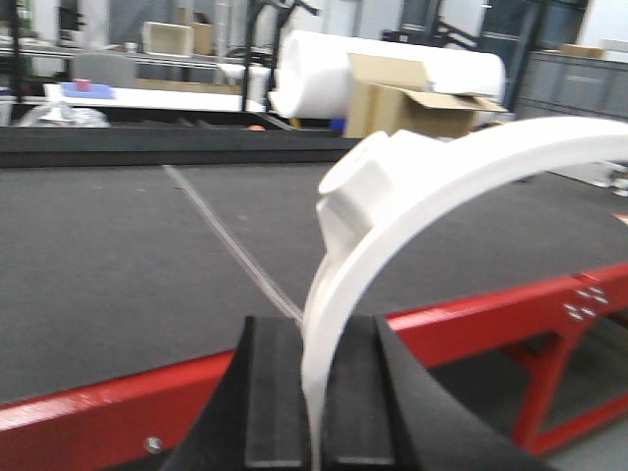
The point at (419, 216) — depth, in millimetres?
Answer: 96 millimetres
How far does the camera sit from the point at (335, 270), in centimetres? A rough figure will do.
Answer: 10 centimetres
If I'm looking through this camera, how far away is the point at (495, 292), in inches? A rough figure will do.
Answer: 36 inches
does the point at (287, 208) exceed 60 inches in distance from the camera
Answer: no
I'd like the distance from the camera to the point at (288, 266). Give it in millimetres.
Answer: 896 millimetres
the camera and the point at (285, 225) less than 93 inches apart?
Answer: yes
